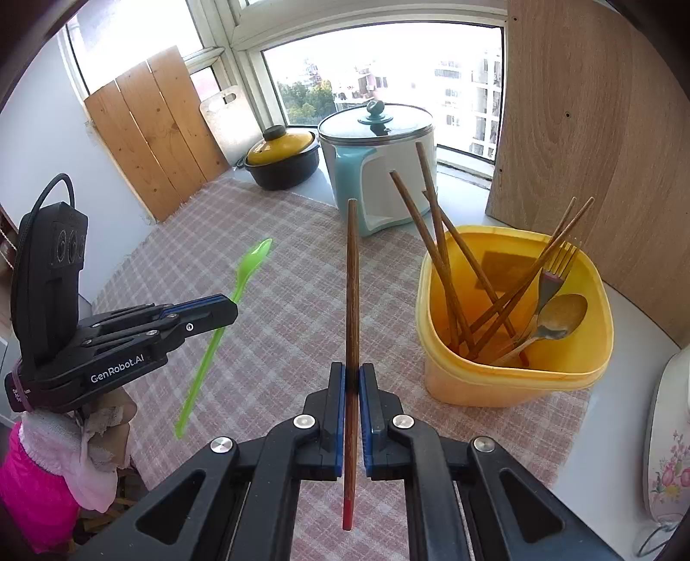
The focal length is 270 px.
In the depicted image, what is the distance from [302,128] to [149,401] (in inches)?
30.74

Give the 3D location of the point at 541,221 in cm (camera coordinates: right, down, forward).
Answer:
(29.4, -11.9, 31.1)

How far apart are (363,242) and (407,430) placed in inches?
13.04

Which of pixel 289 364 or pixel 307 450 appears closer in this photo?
pixel 307 450

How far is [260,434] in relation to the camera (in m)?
0.257

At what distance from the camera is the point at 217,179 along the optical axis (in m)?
0.636

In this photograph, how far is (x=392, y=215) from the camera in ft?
1.196

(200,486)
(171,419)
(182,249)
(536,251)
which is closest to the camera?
(200,486)

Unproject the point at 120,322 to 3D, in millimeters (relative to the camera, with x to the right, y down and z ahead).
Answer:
(-161, 16, 137)

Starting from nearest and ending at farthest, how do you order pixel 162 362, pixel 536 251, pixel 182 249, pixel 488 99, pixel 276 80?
pixel 162 362
pixel 536 251
pixel 488 99
pixel 182 249
pixel 276 80

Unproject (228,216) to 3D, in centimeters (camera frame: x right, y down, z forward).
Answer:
(-25.2, -17.6, 50.1)

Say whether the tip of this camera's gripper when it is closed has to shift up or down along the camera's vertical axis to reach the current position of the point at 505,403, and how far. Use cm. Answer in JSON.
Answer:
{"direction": "down", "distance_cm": 6.1}

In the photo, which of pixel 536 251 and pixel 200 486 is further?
pixel 536 251

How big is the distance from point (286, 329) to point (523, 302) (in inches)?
10.76

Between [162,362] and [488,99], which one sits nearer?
[162,362]

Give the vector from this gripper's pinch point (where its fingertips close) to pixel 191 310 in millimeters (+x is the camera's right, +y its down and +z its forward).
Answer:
(-103, -29, 23)

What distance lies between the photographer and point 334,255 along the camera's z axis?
0.379 m

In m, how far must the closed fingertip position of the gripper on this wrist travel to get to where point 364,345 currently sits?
0.169

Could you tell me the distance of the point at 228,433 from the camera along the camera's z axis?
26.2 centimetres

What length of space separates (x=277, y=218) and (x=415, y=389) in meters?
0.370

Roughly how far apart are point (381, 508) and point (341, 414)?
0.196 meters

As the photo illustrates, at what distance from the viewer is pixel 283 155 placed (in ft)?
1.467

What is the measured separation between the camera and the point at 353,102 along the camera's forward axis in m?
0.514

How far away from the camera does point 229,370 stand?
1.008ft

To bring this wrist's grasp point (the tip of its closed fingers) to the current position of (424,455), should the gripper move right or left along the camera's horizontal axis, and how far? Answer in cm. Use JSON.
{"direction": "right", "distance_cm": 2.0}

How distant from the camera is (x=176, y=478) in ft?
0.158

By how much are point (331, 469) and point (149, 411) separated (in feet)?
1.266
